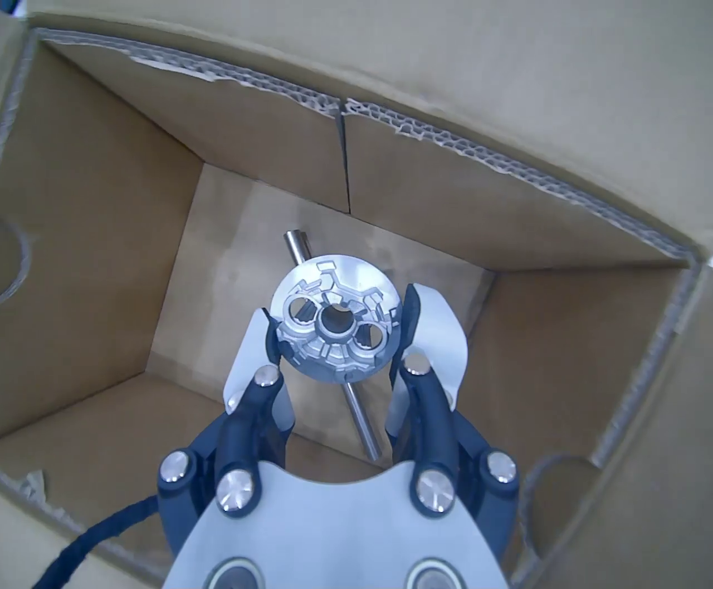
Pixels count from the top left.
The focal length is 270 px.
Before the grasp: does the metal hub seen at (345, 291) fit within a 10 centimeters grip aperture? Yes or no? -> Yes.
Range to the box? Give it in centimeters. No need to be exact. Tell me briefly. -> About 20 centimeters.
